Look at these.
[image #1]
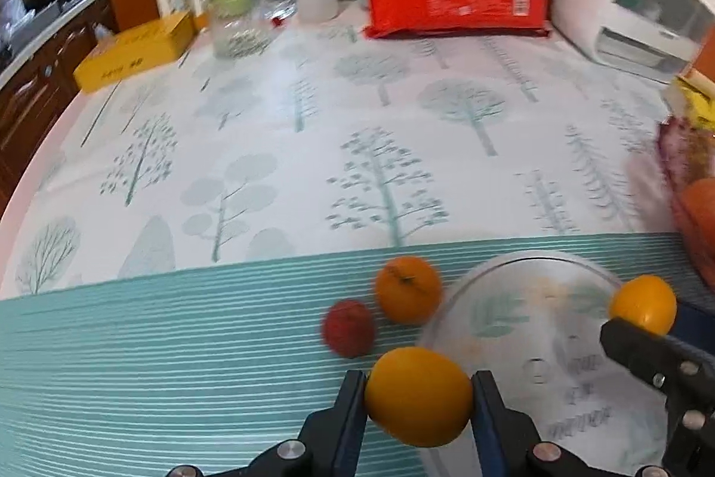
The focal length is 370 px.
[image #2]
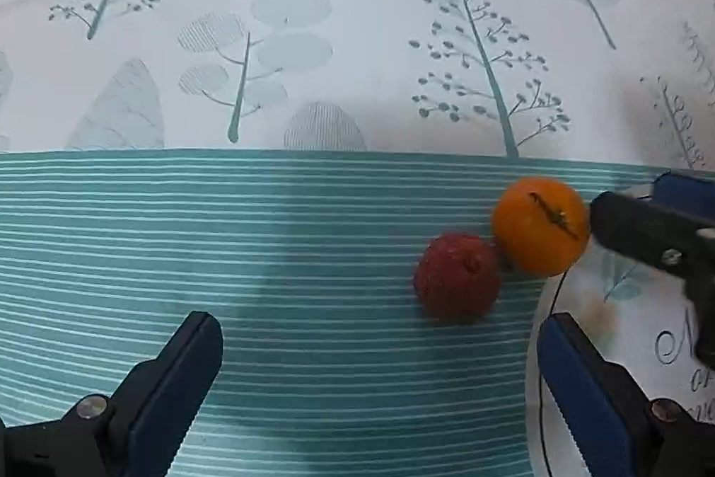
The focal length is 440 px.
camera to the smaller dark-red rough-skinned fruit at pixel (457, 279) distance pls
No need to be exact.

142 mm

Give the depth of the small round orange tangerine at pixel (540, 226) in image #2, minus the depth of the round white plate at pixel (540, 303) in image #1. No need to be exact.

-89 mm

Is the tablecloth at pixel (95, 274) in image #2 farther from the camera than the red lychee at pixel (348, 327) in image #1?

no

